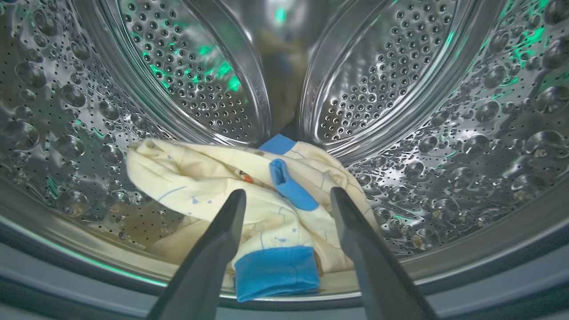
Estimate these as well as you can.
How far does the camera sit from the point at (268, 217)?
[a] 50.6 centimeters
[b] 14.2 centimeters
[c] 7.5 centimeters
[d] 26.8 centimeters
b
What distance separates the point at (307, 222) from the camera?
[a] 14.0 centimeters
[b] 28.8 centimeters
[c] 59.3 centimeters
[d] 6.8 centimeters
a
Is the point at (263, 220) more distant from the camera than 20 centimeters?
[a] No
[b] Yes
a
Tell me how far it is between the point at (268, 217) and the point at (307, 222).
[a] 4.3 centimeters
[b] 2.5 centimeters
b
